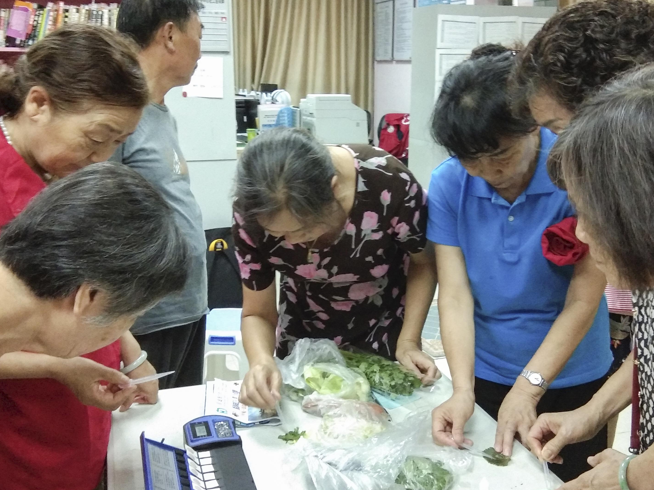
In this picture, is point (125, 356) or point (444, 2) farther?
point (444, 2)

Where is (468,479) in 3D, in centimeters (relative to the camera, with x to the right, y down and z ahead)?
(26, 43, 123)

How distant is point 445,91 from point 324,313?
65 cm

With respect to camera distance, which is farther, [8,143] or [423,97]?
[423,97]

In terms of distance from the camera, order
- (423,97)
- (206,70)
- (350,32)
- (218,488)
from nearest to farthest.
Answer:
1. (218,488)
2. (206,70)
3. (423,97)
4. (350,32)

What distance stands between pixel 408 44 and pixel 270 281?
5.85 meters

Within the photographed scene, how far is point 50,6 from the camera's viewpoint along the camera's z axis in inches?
165

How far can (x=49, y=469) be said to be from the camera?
49.9 inches

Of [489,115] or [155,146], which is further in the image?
[155,146]

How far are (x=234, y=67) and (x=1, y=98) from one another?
5420mm

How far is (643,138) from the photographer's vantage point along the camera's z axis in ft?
2.34

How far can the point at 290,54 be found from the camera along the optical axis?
301 inches

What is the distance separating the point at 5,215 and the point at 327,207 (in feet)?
2.06

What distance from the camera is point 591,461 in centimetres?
117

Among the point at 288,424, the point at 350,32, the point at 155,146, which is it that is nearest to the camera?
the point at 288,424

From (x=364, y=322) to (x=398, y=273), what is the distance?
0.53 ft

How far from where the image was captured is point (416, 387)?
5.17ft

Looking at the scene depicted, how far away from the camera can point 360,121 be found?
5.57 meters

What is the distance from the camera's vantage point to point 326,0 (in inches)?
300

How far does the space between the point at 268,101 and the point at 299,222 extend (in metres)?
5.09

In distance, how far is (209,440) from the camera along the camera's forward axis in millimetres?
1298

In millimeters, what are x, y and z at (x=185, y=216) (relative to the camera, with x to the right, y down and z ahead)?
(-458, -91, 2201)

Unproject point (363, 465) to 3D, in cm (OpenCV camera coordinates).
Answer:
(6, 39, 119)
